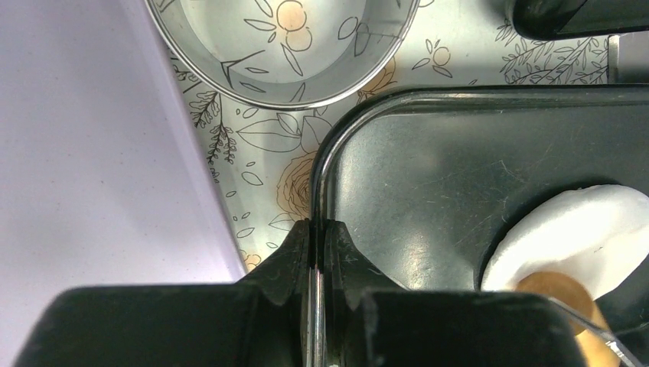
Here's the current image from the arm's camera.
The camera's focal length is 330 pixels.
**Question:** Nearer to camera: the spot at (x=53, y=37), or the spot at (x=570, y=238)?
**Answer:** The spot at (x=53, y=37).

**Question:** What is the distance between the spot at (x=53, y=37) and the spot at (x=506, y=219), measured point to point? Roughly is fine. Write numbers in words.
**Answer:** Two hundred fifteen millimetres.

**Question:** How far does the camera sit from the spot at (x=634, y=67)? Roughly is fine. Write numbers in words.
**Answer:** One hundred fifty-nine millimetres.

